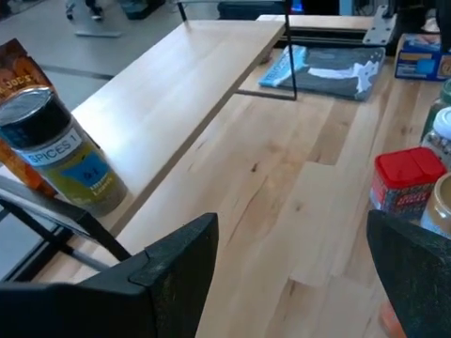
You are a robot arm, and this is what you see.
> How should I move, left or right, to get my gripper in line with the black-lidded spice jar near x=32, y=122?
left
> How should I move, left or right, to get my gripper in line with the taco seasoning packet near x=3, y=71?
left
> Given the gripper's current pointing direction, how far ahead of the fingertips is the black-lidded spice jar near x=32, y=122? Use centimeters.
9.5 centimeters
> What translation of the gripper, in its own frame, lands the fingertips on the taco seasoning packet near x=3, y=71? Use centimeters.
left by 21.8 centimeters, up by 4.8 centimeters, forward by 15.7 centimeters
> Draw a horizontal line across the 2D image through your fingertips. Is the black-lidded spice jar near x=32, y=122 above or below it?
above
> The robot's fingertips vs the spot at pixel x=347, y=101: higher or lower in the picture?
lower
